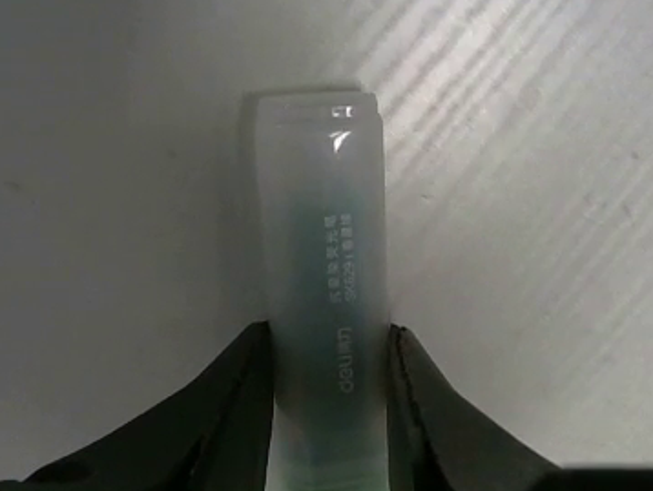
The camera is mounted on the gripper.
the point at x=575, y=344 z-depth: 15.8 centimeters
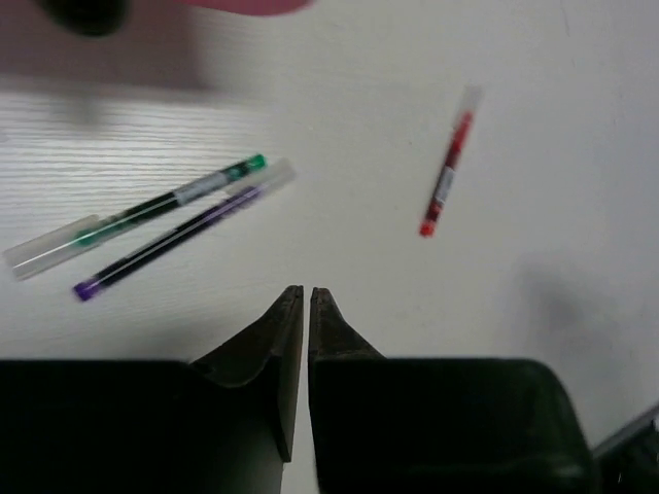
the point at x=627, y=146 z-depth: 49.7 centimeters
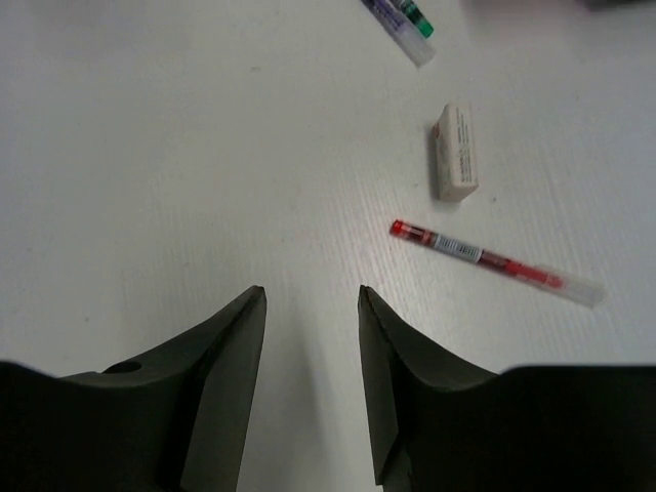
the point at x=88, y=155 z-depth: 26.8 centimeters
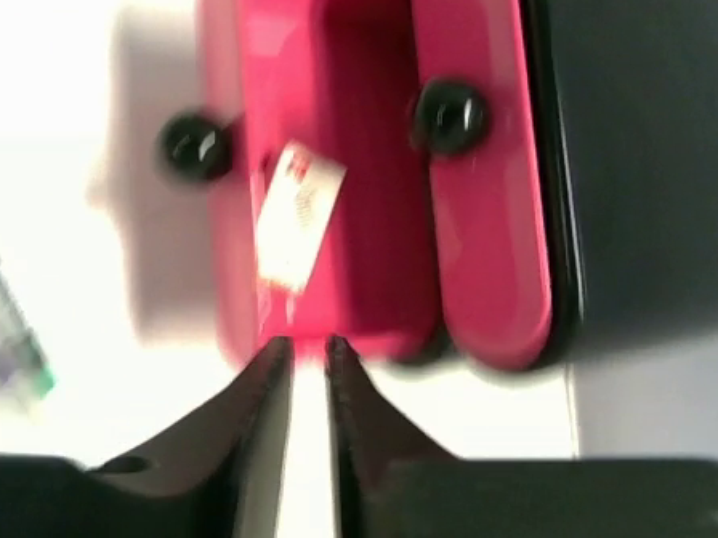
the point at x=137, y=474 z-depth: 6.9 centimeters
